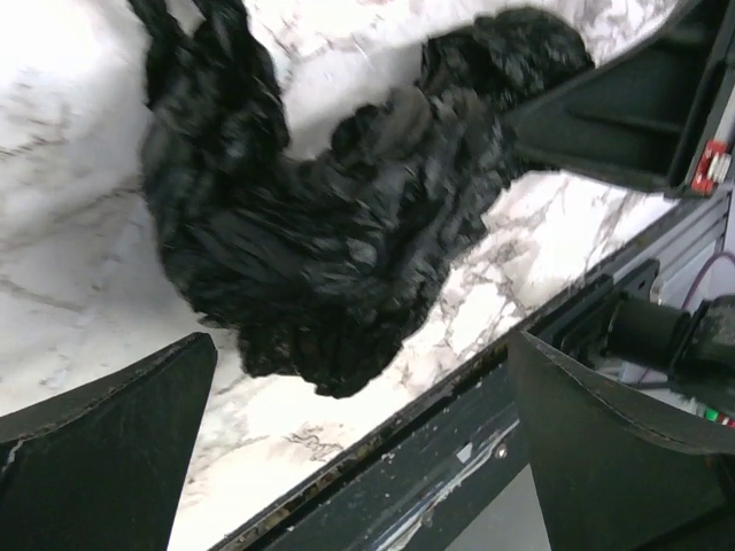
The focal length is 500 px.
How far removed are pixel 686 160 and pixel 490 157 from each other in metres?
0.090

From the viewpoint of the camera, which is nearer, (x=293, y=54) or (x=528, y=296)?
(x=293, y=54)

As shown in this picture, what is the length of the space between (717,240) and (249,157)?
702 millimetres

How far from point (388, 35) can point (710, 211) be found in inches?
22.23

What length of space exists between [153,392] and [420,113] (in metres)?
0.117

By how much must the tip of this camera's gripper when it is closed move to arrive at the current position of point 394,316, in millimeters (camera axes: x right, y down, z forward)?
(12, -7, 21)

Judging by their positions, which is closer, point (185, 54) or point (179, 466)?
point (179, 466)

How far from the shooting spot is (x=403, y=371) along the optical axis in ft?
0.981

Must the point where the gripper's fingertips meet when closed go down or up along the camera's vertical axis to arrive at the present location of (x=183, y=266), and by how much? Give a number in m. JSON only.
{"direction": "up", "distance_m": 0.023}

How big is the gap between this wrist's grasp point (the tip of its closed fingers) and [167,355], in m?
0.054

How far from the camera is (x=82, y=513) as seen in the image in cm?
8.4

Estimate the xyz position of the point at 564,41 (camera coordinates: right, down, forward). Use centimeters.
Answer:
(8.8, -10.5, 21.9)

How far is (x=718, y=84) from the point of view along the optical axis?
189 mm

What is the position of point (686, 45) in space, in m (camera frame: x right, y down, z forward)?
(0.132, -0.095, 0.201)

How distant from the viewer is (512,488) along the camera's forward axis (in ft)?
1.392

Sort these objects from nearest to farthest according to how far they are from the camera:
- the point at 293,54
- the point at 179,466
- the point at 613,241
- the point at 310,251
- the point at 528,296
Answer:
the point at 179,466, the point at 310,251, the point at 293,54, the point at 528,296, the point at 613,241

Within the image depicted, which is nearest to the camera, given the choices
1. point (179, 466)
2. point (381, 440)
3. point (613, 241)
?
point (179, 466)

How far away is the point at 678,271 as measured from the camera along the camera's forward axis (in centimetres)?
57.9

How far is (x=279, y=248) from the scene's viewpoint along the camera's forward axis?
0.517 feet

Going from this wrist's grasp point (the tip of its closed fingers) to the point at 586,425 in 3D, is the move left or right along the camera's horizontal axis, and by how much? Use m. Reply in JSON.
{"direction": "right", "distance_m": 0.044}

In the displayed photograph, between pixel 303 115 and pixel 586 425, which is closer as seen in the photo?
pixel 586 425

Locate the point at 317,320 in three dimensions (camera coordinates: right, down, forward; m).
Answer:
(-0.017, 0.015, 0.169)

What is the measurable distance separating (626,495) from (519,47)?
19.3 centimetres

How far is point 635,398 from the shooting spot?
91 millimetres

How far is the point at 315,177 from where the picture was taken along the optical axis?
0.529 feet

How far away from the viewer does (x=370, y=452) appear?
0.299m

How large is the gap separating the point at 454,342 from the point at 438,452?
8.2 centimetres
